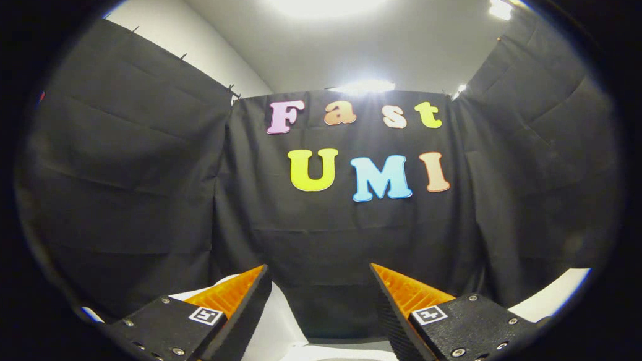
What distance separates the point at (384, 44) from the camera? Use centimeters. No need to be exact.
192
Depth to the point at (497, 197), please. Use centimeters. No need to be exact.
78
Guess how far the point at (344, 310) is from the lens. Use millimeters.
893
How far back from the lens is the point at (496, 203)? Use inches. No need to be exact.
31
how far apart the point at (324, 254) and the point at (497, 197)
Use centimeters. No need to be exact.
103
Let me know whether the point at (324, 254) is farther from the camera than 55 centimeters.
Yes
